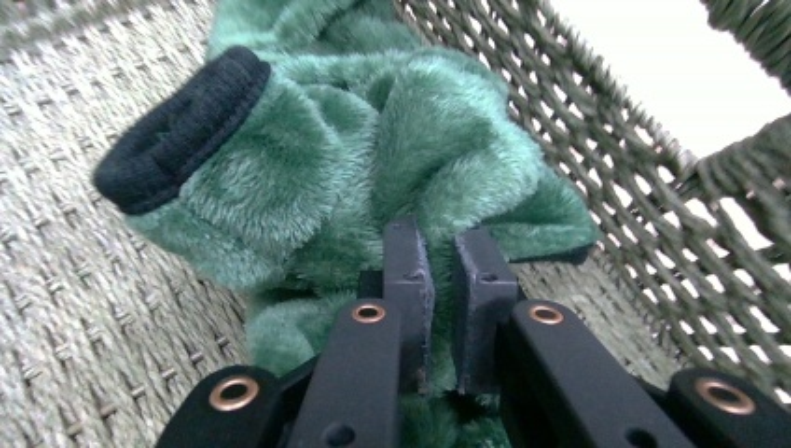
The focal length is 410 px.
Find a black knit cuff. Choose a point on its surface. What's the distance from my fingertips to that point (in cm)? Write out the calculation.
Where the fingertips would meet: pixel (430, 251), depth ≈ 11.4 cm
Black knit cuff: pixel (181, 131), depth ≈ 9.4 cm
Forward = object depth − fingertip depth = 9.4 − 11.4 = -2.0 cm
Right of the fingertips ≈ -5.9 cm
Down from the fingertips ≈ -2.9 cm
Total distance = √(forward² + right² + down²) = √((-2.0)² + (-5.9)² + (-2.9)²) = 6.9 cm
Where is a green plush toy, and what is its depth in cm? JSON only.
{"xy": [336, 129], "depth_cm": 11.9}
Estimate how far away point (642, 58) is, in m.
0.230
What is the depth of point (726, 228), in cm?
12.2
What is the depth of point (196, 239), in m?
0.102
